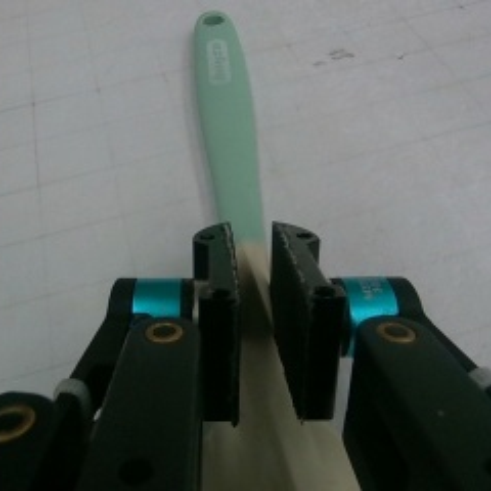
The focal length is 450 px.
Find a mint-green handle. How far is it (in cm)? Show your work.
Location: (224, 88)
Edges: (203, 132), (252, 125)
Size in the image = √((252 - 203)² + (132 - 125)²) = 49 px
Actual size ≈ 1.6 cm
Distance from the camera = focal length · actual size / size in the image = 450 · 1.6 / 49 = 14.7 cm
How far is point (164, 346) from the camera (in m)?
0.065
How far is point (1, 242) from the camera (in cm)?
12.9
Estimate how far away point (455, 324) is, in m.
0.106
